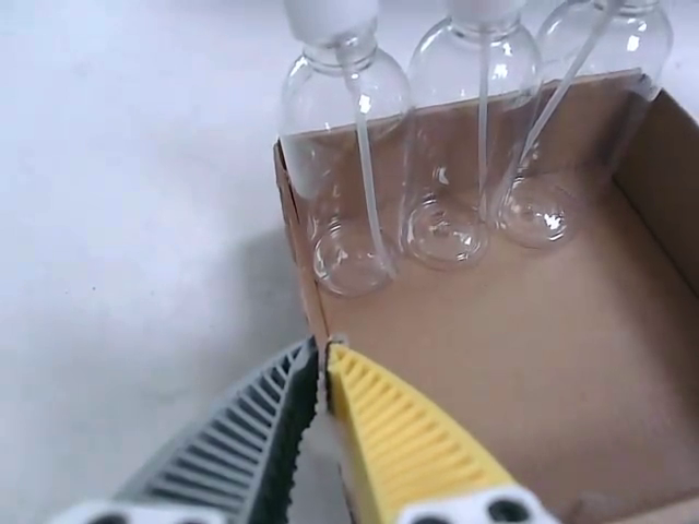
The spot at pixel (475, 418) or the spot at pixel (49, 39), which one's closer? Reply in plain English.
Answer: Between the spot at pixel (475, 418) and the spot at pixel (49, 39), the nearer to the camera turns out to be the spot at pixel (475, 418).
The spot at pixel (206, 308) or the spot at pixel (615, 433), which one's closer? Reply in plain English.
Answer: Between the spot at pixel (206, 308) and the spot at pixel (615, 433), the nearer to the camera turns out to be the spot at pixel (615, 433).
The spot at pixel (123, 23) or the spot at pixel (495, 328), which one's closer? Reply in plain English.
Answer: Between the spot at pixel (123, 23) and the spot at pixel (495, 328), the nearer to the camera turns out to be the spot at pixel (495, 328).
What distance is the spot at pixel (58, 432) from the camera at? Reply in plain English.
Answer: Along the camera's viewing axis, the spot at pixel (58, 432) is 16.4 cm out.
